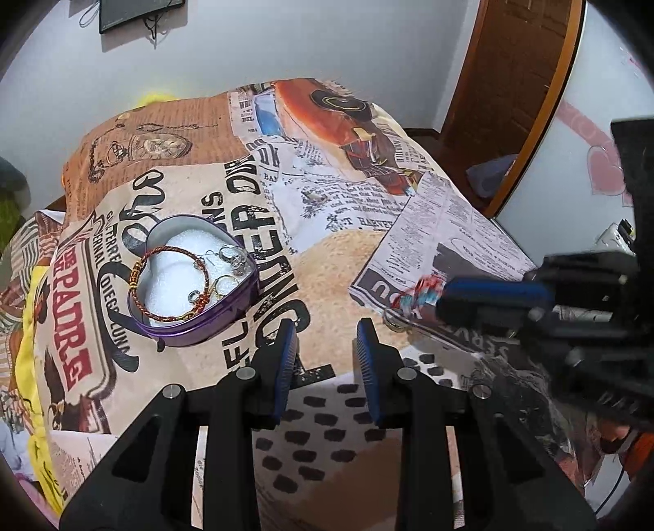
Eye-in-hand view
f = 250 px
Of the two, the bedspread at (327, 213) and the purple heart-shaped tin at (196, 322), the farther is the bedspread.
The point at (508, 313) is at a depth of 83 millimeters.
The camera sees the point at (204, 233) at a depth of 191 millimeters.
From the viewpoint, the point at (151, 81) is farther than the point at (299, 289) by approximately 532 millimeters.
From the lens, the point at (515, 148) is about 1230 millimeters away.
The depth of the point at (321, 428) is 107 millimeters.
